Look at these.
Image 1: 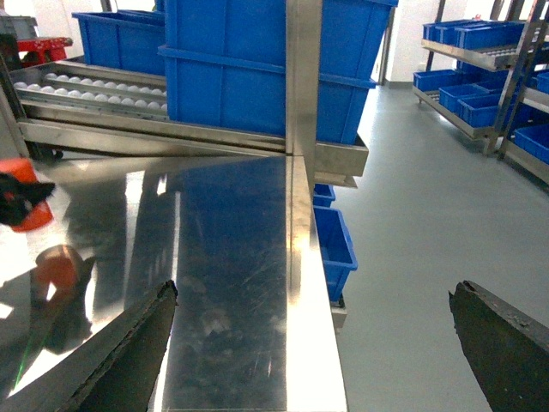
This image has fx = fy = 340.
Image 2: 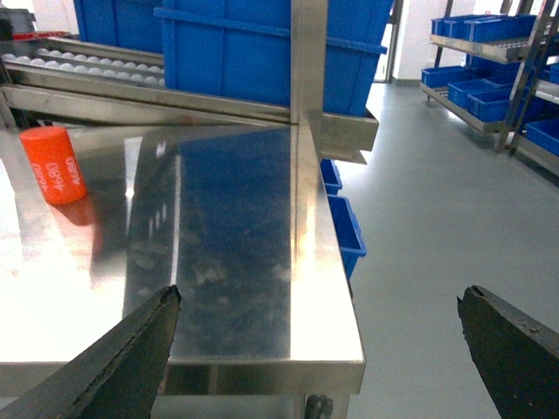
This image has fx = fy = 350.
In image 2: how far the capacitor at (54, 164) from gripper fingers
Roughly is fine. Approx. 0.41 m
